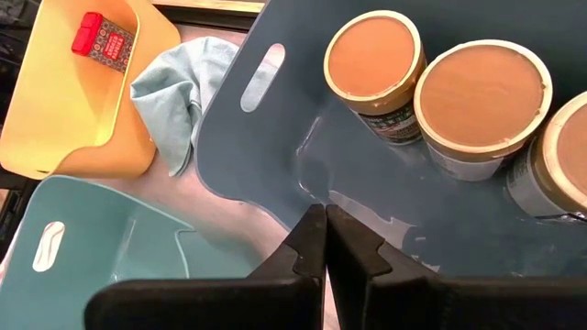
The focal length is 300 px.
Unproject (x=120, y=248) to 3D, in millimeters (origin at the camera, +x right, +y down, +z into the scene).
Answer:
(-250, 118, 413)

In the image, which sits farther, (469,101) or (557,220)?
(557,220)

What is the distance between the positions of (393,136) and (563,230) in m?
0.131

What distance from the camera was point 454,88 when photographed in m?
0.152

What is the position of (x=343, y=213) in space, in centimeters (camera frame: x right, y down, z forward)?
(1.5, 1.6, 9.6)

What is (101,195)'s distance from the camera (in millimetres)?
372

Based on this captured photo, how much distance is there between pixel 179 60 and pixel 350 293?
0.380m

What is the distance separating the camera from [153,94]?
1.160 feet

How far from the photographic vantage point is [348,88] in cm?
18.1

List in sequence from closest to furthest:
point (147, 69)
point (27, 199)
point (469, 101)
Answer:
point (469, 101), point (147, 69), point (27, 199)

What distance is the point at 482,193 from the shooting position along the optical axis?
23.0cm

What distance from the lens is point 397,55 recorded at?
169 mm

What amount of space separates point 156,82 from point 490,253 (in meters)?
0.392

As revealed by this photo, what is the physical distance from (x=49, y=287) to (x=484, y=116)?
47.5 cm

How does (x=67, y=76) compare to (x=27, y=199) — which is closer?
(x=67, y=76)

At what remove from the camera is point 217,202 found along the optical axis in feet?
1.196

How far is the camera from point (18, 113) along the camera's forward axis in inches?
16.15
